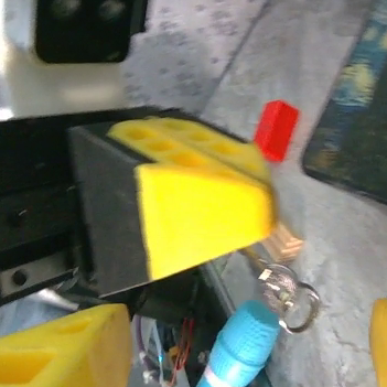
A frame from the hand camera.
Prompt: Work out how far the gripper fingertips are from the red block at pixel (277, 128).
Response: 37.2 cm.

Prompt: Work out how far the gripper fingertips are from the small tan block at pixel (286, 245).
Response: 29.1 cm.

